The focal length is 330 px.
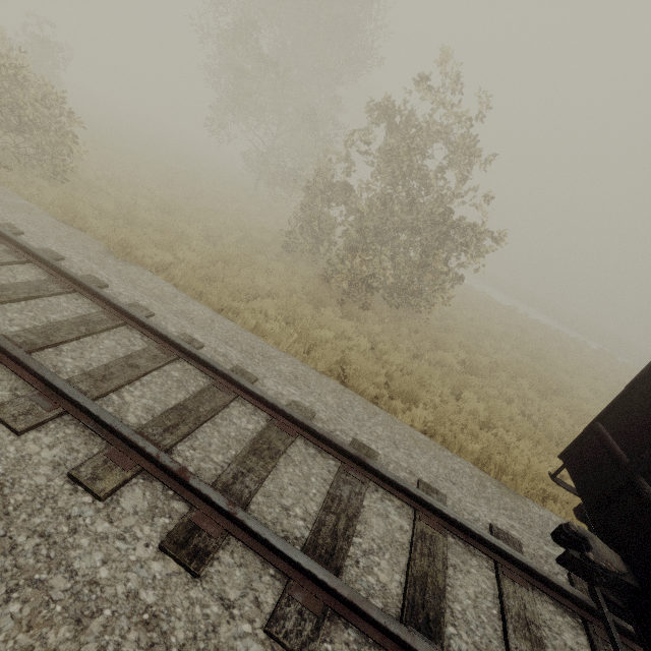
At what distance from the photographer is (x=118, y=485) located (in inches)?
113

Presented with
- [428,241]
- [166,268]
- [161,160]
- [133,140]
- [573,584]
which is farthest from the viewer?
[133,140]

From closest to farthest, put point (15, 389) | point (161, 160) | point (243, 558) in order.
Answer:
point (243, 558) → point (15, 389) → point (161, 160)

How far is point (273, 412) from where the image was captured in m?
4.42

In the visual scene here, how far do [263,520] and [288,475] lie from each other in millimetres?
613

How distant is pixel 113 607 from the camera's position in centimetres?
230

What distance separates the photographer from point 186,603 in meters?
2.42

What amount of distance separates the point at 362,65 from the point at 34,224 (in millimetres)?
19862

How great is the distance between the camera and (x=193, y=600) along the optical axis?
245 cm

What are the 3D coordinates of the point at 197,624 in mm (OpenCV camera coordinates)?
(-925, 2164, 2359)

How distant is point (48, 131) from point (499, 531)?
14.1 metres

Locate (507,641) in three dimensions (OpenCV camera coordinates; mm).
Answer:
(1712, 2977, 3068)

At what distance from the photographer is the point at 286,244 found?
1346 cm

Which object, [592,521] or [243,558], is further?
[592,521]

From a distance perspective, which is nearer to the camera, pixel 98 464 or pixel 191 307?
pixel 98 464

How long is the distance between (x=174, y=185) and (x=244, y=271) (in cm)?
855

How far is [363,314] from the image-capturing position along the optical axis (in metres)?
10.6

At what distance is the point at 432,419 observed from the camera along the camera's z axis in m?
6.40

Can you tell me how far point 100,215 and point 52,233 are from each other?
11.8 ft

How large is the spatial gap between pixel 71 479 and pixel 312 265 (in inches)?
438

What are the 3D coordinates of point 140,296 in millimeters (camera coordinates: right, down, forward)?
(-3301, -518, 5820)
